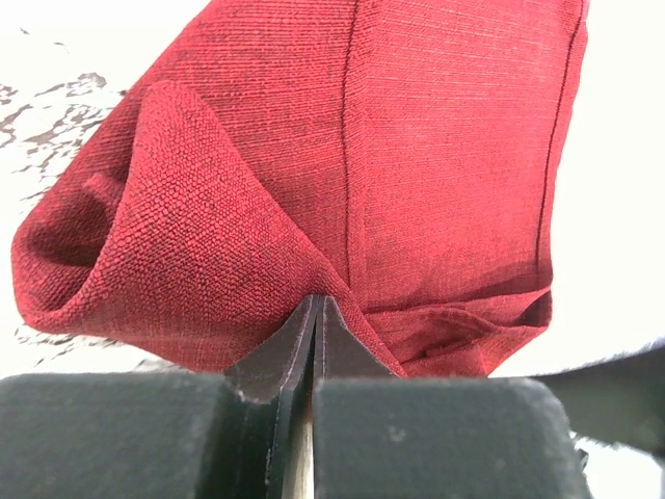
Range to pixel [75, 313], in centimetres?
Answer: 9.6 cm
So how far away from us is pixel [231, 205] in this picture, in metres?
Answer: 0.111 m
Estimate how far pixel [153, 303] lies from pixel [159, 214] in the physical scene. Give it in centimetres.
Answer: 2.3 cm
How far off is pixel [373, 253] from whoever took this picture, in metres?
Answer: 0.172 m
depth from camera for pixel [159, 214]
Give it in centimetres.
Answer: 9.8 cm
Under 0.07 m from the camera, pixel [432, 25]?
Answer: No
